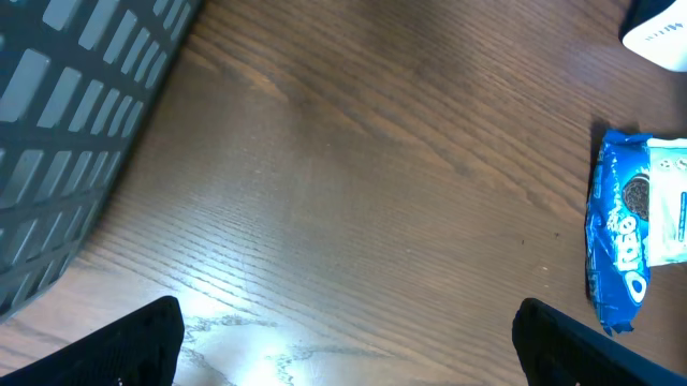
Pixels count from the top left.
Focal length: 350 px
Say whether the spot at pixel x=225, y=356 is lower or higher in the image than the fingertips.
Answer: Lower
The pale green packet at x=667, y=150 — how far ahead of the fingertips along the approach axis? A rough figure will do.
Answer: 0.26 meters
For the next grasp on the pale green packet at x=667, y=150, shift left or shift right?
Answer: Right
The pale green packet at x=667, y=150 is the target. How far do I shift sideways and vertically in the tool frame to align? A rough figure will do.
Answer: Right: 0.32 meters; down: 0.04 meters
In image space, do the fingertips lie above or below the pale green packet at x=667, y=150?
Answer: Below
